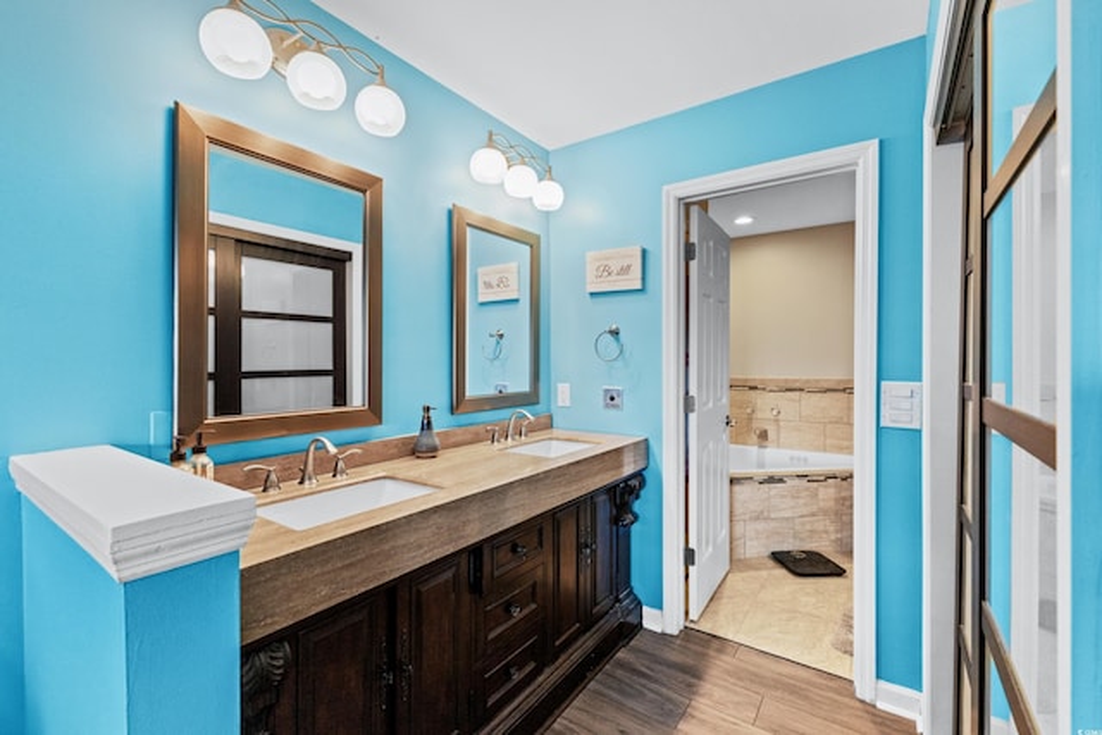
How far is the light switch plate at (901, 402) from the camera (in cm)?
184.0
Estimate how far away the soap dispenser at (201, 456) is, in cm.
127.6
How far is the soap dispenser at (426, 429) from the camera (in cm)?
190.5
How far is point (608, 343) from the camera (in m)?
2.522
